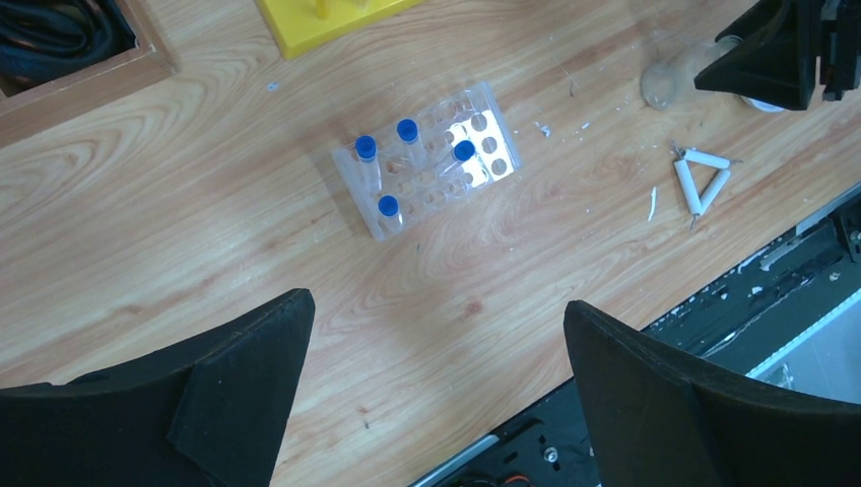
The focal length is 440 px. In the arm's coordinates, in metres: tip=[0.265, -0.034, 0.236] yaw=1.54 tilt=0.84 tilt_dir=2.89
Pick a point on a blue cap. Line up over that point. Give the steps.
Blue cap: at (387, 205)
Spot straight below the gripper: (375, 252)
Gap right in the picture: about -0.001 m
Gap up in the picture: about 0.037 m
Picture right, in the arm's axes = (cos(yaw), sin(yaw)) = (cos(1.54), sin(1.54)) = (0.031, 1.000)
Picture up, in the arm's axes = (-sin(yaw), cos(yaw)) = (-1.000, 0.031)
Move = gap right * picture right + gap up * picture up = -0.001 * (0.031, 1.000) + 0.037 * (-1.000, 0.031) = (-0.037, 0.000) m
Goal = tip + move = (0.265, -0.034) + (-0.037, 0.000) = (0.228, -0.034) m
Length of the move = sqrt((-0.037)^2 + 0.000^2) = 0.037 m
Lined up already (within 0.02 m)? 0.037 >= 0.02, so no
